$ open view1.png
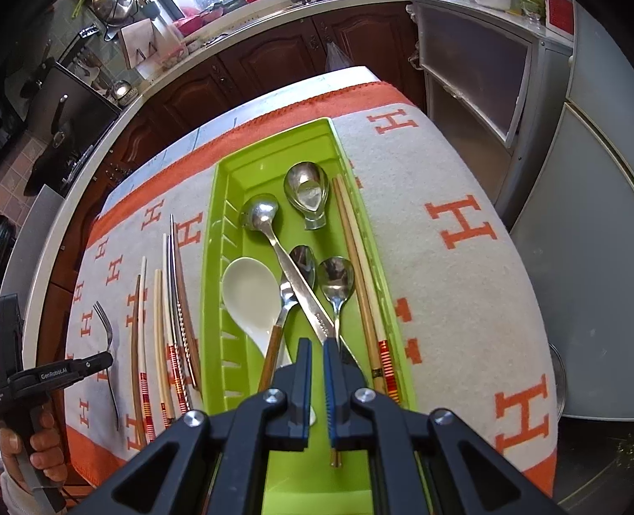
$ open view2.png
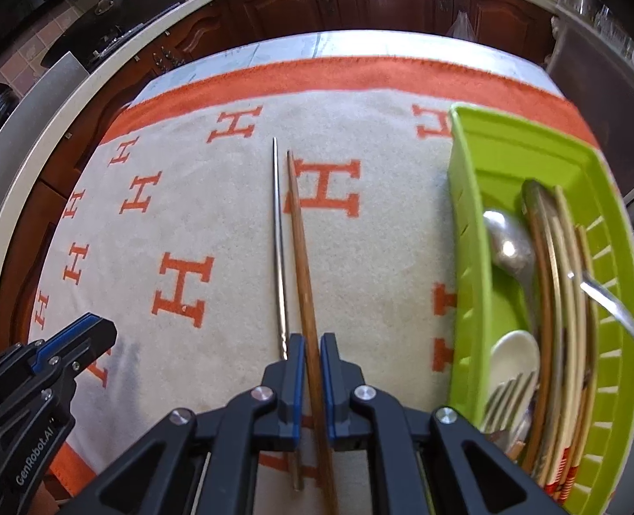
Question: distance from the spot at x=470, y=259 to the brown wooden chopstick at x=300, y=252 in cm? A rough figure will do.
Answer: About 9 centimeters.

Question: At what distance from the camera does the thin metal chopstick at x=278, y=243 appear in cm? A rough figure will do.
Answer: About 15 centimeters.

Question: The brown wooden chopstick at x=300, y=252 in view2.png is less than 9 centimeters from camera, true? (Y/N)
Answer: N.

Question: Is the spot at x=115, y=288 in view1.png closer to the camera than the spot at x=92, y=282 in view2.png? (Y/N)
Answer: N.

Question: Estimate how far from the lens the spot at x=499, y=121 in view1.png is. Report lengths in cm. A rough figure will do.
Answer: About 45 centimeters.

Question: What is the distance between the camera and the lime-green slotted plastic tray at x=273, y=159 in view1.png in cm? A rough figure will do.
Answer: About 24 centimeters.

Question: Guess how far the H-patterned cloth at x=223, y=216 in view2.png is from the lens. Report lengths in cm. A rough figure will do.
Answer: About 17 centimeters.

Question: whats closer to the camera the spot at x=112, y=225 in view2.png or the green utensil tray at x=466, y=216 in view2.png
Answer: The green utensil tray at x=466, y=216 in view2.png.

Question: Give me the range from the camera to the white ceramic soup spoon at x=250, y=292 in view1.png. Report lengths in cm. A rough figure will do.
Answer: About 17 centimeters.

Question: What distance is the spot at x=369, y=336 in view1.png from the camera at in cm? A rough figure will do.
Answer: About 15 centimeters.

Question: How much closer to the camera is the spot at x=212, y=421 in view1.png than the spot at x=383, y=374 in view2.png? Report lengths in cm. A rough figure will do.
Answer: 5 centimeters.

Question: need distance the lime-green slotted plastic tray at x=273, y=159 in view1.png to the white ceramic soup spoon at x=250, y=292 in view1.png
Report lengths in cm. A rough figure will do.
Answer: About 14 centimeters.

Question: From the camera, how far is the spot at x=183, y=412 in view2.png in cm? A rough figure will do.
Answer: About 6 centimeters.

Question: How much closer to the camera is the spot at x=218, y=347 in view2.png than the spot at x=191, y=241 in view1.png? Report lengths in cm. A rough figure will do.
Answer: 12 centimeters.

